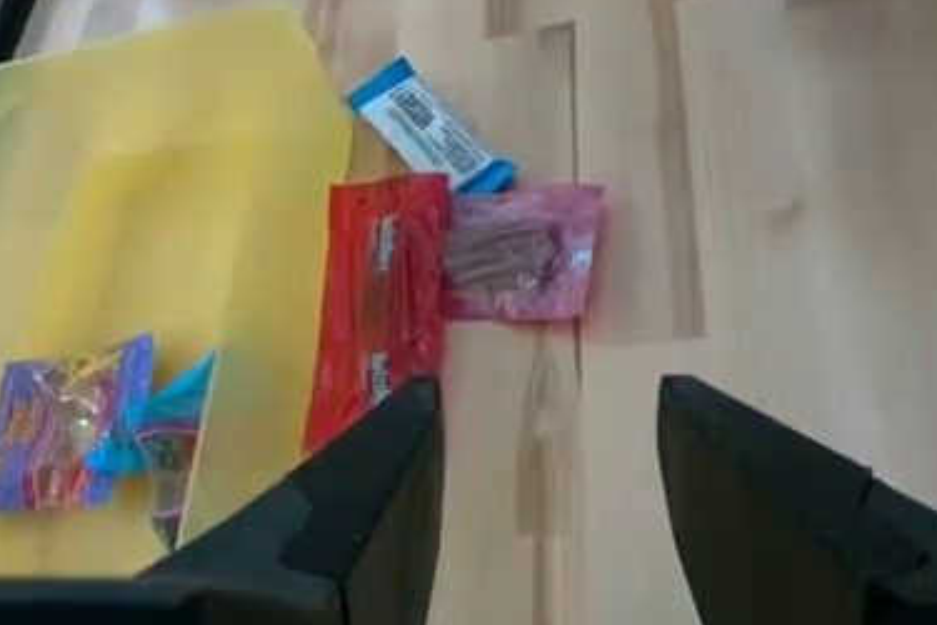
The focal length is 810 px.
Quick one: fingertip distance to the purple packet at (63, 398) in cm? Approx. 30 centimeters
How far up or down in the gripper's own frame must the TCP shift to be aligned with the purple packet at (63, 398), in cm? Down by 11 centimeters
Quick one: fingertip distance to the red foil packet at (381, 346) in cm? Approx. 20 centimeters
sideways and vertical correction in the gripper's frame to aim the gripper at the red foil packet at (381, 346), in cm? Left by 5 centimeters / down by 8 centimeters
